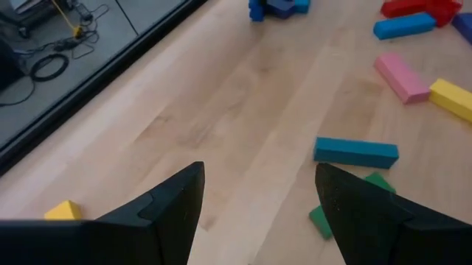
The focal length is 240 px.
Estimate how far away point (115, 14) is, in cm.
229.2
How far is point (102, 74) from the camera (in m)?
0.342
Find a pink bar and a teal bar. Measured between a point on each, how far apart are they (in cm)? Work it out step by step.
Pink bar: at (402, 76), depth ~ 27.9 cm
Teal bar: at (355, 152), depth ~ 22.2 cm
Gap across the image ~ 11.9 cm
Depth gap = 27.9 - 22.2 = 5.7 cm
Distance = sqrt(gap across the image**2 + depth gap**2) = sqrt(11.9**2 + 5.7**2) = 13.2 cm
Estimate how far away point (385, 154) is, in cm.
21.6
